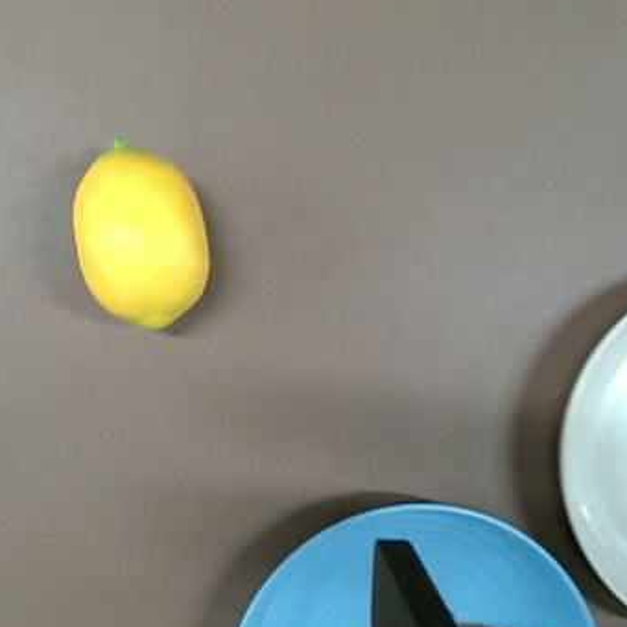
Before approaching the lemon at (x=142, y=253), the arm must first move 1.9 centimetres left and 7.0 centimetres up.
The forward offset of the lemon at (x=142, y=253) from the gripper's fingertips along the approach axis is 16.2 centimetres.
